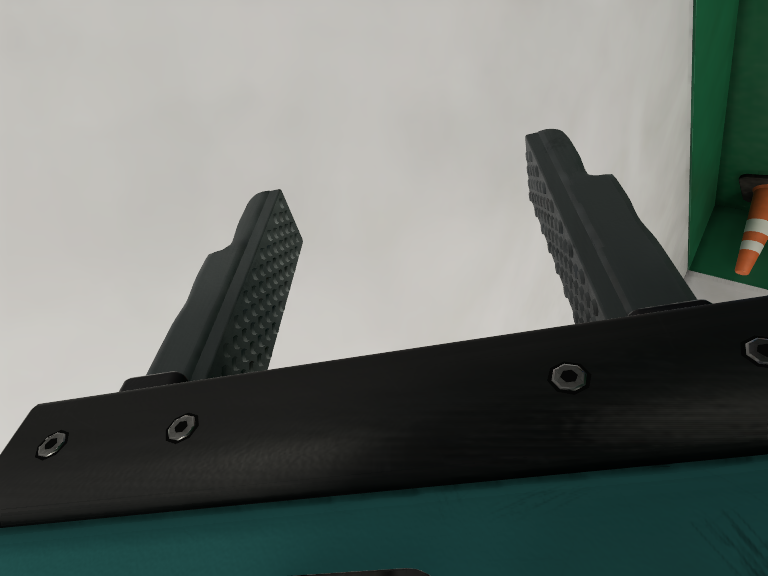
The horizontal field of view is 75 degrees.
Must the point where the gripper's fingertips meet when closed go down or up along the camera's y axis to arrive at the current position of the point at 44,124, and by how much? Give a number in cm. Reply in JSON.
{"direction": "up", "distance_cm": 5.8}

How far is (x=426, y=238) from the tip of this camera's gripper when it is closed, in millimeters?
449

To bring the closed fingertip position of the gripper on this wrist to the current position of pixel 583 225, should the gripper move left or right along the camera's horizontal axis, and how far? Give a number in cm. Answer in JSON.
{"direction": "right", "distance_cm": 3.4}

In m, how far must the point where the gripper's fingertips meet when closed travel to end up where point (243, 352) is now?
0.069

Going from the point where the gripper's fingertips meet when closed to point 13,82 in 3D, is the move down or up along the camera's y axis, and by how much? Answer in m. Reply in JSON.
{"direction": "up", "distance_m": 0.074}

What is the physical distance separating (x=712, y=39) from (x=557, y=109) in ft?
3.551

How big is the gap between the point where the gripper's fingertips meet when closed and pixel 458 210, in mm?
498

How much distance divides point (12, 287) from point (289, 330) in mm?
221

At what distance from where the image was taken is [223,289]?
0.115m

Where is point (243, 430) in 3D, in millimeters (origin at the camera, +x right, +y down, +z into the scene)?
(-18, 18, 65)

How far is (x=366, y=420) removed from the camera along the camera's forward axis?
61 millimetres

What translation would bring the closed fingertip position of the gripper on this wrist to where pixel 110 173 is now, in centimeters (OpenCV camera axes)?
(-16.9, -4.0, 15.0)

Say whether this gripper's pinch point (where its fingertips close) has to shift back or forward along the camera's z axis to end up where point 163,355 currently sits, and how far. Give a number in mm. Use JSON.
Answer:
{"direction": "back", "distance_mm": 48}

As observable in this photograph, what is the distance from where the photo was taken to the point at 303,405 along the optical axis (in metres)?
0.066

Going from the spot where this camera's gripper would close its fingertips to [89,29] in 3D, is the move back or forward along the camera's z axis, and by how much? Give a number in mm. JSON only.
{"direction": "forward", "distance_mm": 120}

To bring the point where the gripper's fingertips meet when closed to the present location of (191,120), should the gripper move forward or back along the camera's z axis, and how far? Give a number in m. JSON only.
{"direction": "forward", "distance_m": 0.179}

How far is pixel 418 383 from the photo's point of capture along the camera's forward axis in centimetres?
6.4

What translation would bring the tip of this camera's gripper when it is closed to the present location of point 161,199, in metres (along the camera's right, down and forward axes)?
(-0.152, -0.029, 0.179)

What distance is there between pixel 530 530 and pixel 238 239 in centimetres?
10.6

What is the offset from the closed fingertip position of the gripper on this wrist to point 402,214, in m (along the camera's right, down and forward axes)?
(0.014, -0.051, 0.394)
